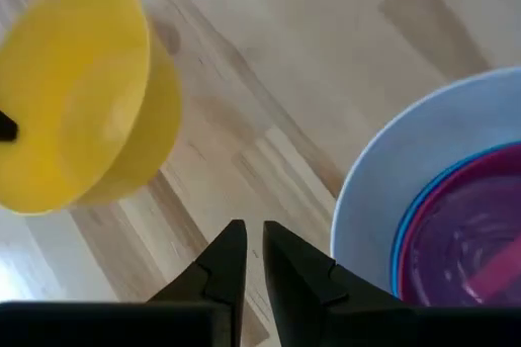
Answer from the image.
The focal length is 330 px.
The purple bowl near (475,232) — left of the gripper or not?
nope

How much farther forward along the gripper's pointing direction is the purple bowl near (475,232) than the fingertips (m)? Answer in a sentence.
The axial distance from the jaws to the purple bowl near (475,232) is 0.059 m.

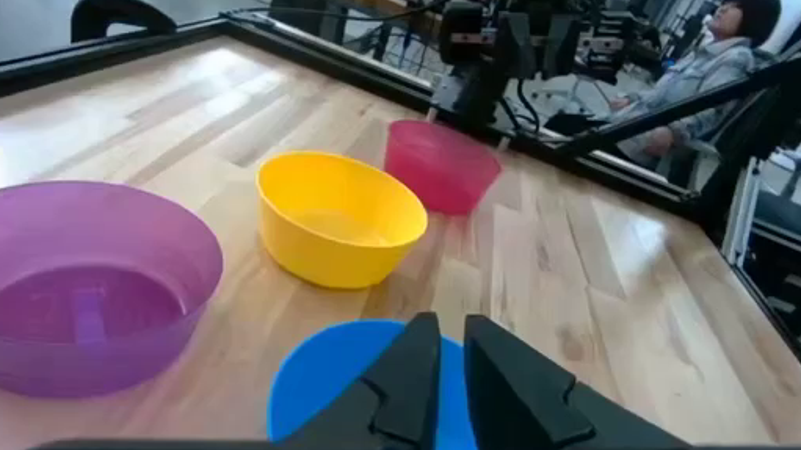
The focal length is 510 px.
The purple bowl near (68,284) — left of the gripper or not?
yep

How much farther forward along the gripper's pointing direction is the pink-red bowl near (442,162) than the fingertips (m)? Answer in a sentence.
The axial distance from the jaws to the pink-red bowl near (442,162) is 0.397 m.

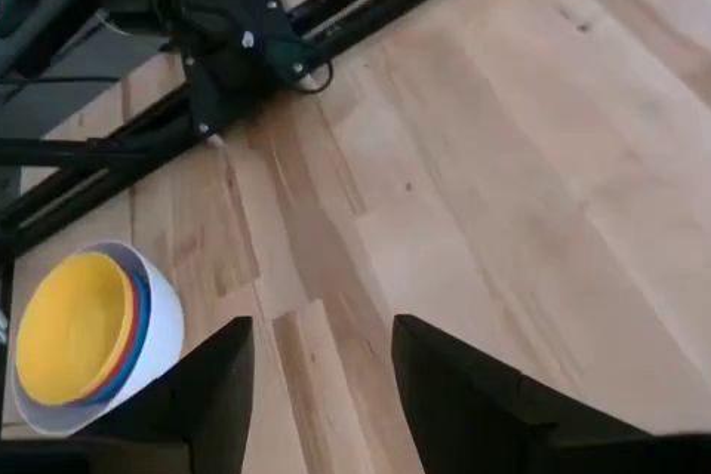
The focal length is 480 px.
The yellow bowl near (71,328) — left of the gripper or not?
yep

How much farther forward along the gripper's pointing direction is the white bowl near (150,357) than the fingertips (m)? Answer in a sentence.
The axial distance from the jaws to the white bowl near (150,357) is 0.207 m.

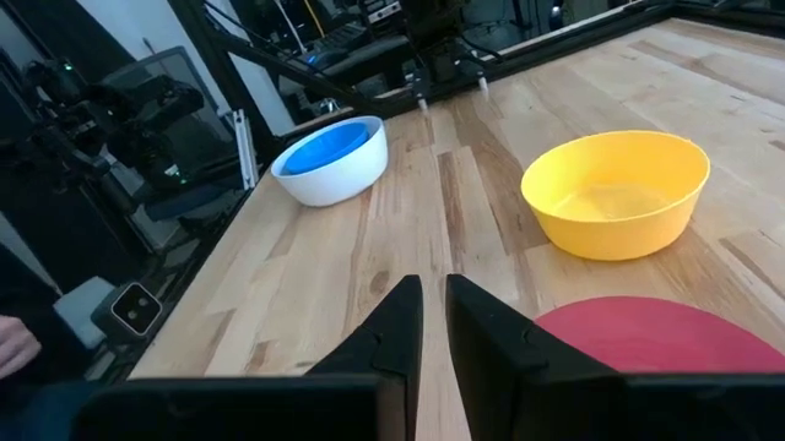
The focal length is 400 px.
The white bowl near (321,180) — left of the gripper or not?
yep

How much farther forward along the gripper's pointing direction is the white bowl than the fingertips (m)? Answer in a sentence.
The axial distance from the jaws to the white bowl is 0.374 m.

